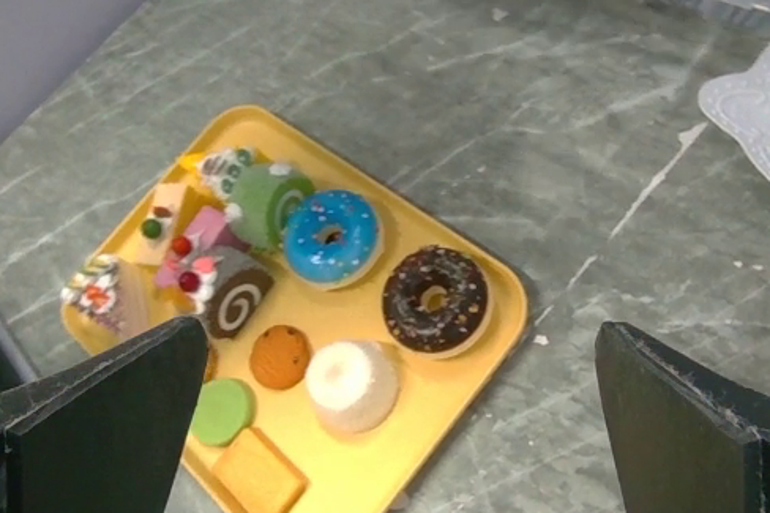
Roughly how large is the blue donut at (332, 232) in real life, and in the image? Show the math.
Physical size ≈ 6.5 cm
Edge pixels: (331, 190), (331, 286)
Apparent size = 286 - 190 = 96 px
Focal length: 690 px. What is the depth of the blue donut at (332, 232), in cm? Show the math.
Distance from the camera = focal length · physical size / apparent size = 690 · 6.5 / 96 = 46.7 cm
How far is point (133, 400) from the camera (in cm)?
11.6
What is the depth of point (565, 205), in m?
0.442
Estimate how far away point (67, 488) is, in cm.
9.5
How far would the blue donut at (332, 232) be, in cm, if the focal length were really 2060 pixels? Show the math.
Distance from the camera = focal length · physical size / apparent size = 2060 · 6.5 / 96 = 139.5 cm
